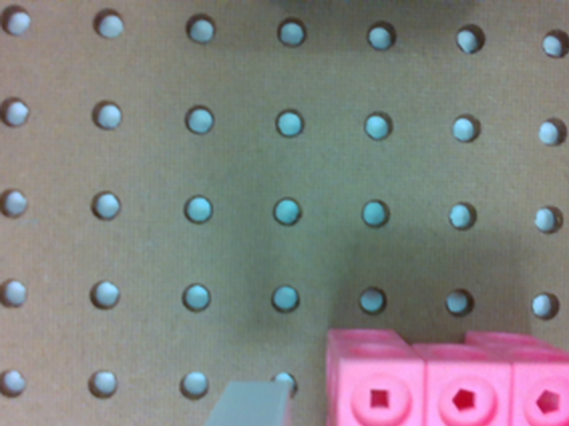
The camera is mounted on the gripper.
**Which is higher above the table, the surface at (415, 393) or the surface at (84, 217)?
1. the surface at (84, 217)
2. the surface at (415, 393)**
2. the surface at (415, 393)

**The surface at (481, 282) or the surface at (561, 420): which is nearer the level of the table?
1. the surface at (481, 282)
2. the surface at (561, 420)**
1. the surface at (481, 282)

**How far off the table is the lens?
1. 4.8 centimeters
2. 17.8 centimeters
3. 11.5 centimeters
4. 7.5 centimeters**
2. 17.8 centimeters

